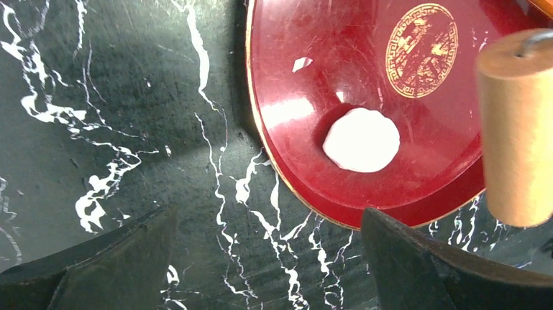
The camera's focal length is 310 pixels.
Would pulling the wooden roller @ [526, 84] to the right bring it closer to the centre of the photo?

no

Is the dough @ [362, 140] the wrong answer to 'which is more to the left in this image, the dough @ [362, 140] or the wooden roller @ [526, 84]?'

no

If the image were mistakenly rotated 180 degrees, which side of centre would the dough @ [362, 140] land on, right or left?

left

